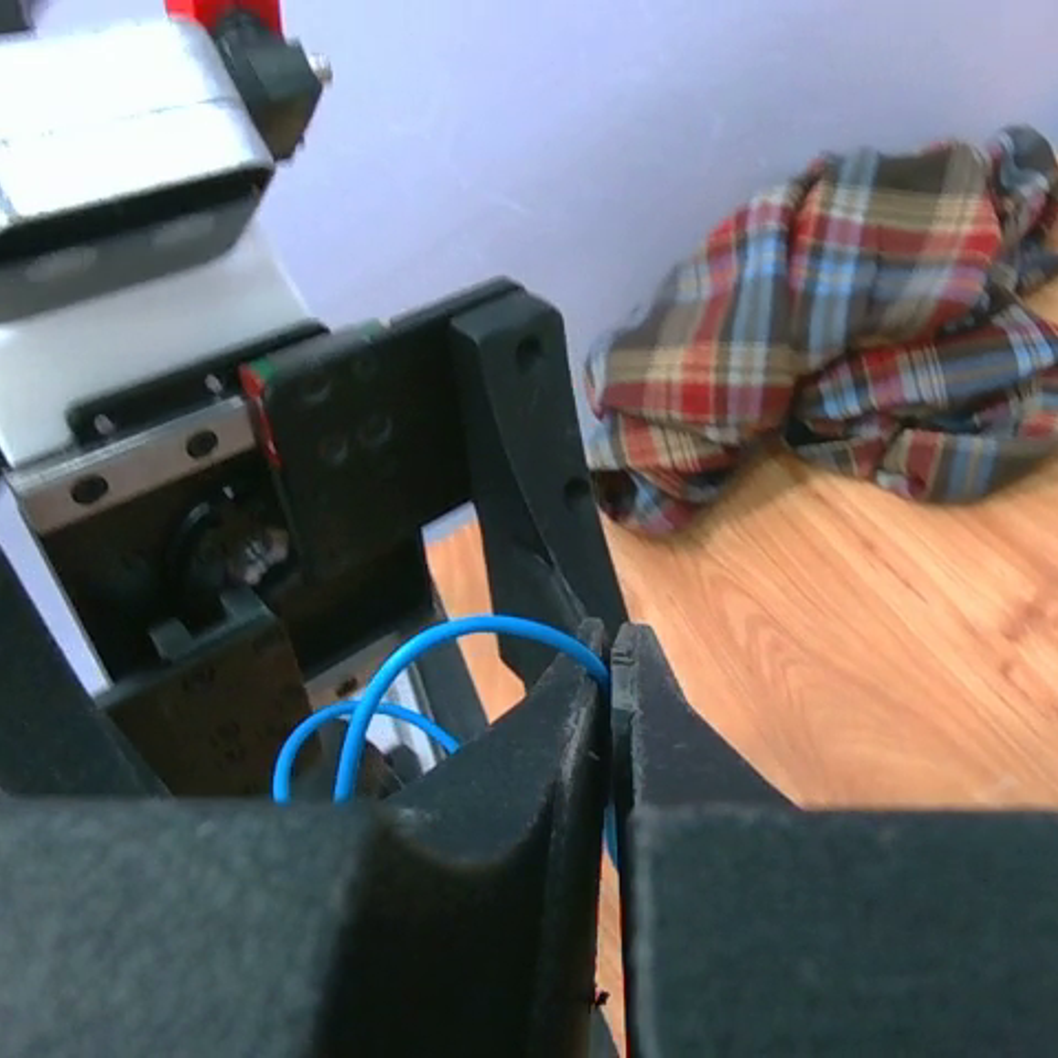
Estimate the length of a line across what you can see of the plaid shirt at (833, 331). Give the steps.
Physical size ≈ 19.8 cm
Endpoints: (809, 169), (855, 474)
Size in the image = sqrt((855 - 809)^2 + (474 - 169)^2) = 308 px
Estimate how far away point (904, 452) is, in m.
0.56
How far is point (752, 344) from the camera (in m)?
0.56
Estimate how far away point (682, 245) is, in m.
0.70
